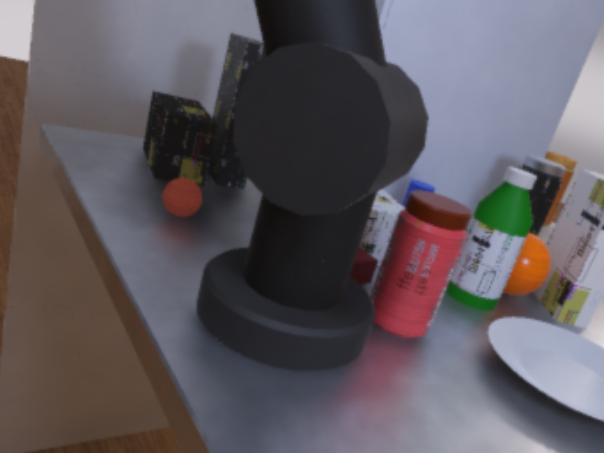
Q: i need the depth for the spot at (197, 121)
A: 67.6 cm.
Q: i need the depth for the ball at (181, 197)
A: 57.4 cm.
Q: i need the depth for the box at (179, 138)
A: 67.8 cm.
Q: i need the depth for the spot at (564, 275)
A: 61.1 cm.
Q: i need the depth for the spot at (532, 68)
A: 79.5 cm.
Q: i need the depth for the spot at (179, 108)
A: 70.5 cm.
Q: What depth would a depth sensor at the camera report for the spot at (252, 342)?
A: 37.8 cm.
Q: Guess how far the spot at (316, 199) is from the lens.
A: 35.0 cm.
